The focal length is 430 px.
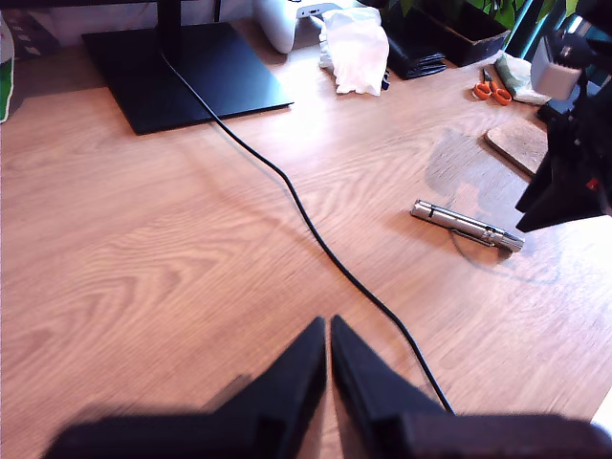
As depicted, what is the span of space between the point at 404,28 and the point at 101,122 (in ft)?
1.532

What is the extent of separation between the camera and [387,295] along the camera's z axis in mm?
371

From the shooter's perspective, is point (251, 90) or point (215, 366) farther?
point (251, 90)

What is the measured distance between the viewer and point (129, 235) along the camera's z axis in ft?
1.157

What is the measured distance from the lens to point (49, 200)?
357 millimetres

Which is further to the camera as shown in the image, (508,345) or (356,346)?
(508,345)

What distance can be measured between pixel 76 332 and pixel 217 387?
4.04 inches

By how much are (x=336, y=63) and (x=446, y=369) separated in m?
0.401

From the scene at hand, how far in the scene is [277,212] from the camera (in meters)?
0.403

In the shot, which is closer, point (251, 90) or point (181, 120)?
point (181, 120)

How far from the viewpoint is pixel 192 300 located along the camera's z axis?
328 millimetres

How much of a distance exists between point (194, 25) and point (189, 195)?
0.994 feet

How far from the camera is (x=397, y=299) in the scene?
1.214 feet

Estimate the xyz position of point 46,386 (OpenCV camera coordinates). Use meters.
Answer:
(-0.168, 0.092, 0.269)

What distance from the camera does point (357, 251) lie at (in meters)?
0.394

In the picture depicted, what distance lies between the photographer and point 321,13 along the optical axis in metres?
0.594

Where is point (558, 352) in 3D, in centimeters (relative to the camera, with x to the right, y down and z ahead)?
(20.7, 9.8, 37.2)
